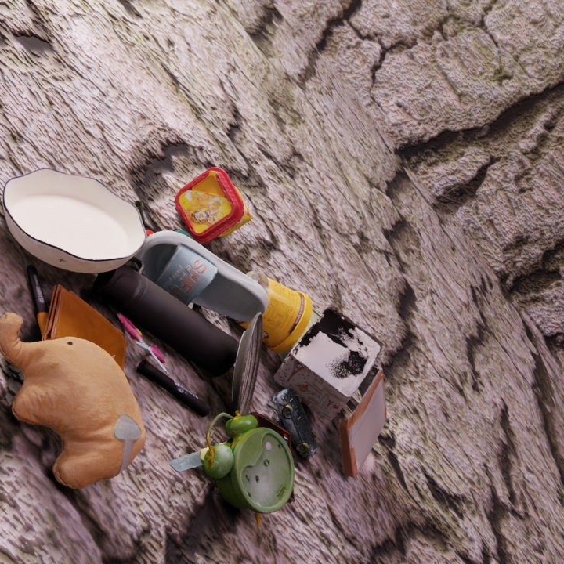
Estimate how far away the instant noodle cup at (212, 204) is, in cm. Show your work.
Edges: (192, 180), (229, 234)
True size parallel to the image plane ≈ 12.4 cm
Apparent size = √((229 - 192)² + (234 - 180)²) = 65 px
Focal length ≈ 720 px
Depth = focal length × true size / apparent size = 720 × 12.4 / 65 = 137.4 cm
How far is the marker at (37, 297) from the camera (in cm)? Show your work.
Edges: (27, 265), (43, 333)
True size parallel to the image plane ≈ 9.1 cm
Apparent size = √((43 - 27)² + (333 - 265)²) = 70 px
Depth = focal length × true size / apparent size = 720 × 9.1 / 70 = 93.6 cm
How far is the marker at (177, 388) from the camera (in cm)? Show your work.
Edges: (138, 363), (208, 413)
True size parallel to the image plane ≈ 12.3 cm
Apparent size = √((208 - 138)² + (413 - 363)²) = 86 px
Depth = focal length × true size / apparent size = 720 × 12.3 / 86 = 103.0 cm
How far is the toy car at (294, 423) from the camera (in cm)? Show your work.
Edges: (281, 390), (310, 457)
True size parallel to the image plane ≈ 12.3 cm
Apparent size = √((310 - 281)² + (457 - 390)²) = 73 px
Depth = focal length × true size / apparent size = 720 × 12.3 / 73 = 121.3 cm
